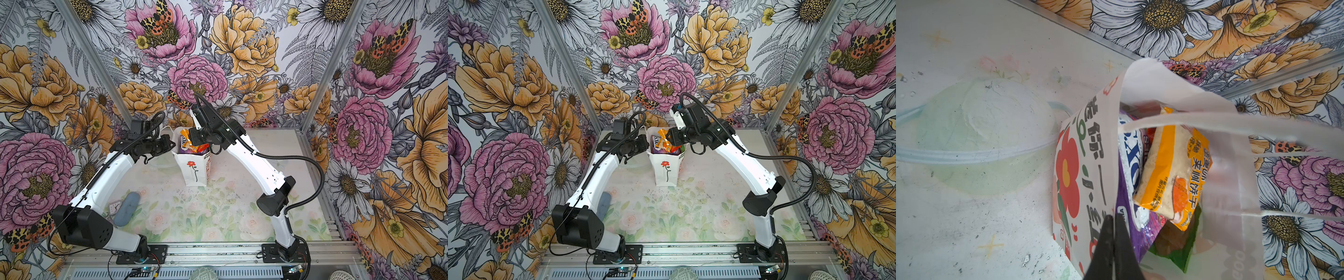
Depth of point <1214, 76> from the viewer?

Approximately 65.0 centimeters.

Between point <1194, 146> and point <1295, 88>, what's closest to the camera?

Point <1194, 146>.

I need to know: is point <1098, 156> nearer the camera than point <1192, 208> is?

Yes.

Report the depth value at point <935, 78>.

Approximately 24.6 centimeters.

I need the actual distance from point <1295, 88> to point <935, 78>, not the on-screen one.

Approximately 102.2 centimeters.

